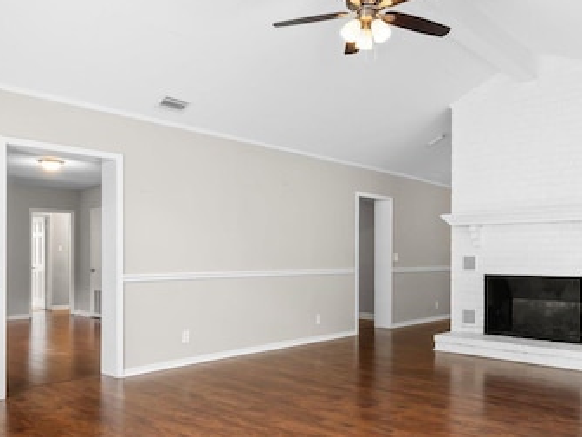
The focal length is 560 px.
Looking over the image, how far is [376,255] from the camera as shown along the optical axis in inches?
355

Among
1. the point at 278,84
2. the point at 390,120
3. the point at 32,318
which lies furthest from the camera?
the point at 32,318

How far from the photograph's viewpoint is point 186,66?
510 centimetres

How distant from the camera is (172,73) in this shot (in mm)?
5147

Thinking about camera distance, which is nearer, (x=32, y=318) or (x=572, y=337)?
(x=572, y=337)

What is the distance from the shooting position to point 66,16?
4.17 metres

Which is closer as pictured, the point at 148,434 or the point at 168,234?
the point at 148,434

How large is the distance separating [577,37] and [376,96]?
2124mm

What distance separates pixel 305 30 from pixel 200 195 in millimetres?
2118

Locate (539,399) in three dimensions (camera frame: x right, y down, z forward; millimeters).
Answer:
(2010, 1465, 4379)

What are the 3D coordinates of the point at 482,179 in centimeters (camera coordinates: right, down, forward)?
(231, -45, 680)

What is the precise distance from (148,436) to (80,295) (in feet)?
27.3

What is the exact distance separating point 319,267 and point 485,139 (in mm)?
2655

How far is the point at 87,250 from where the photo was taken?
11.0 meters

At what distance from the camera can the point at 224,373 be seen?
17.8 feet

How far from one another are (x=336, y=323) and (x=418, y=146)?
9.28 ft

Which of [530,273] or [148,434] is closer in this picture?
[148,434]

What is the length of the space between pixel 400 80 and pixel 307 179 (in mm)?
1844

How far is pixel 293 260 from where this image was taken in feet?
23.8

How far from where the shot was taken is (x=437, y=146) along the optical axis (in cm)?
851

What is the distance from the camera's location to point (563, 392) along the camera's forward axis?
181 inches

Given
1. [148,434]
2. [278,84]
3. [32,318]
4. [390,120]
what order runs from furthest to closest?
[32,318] > [390,120] > [278,84] > [148,434]

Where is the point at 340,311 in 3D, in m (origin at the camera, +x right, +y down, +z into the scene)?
(0.71, 1.34, 7.94)
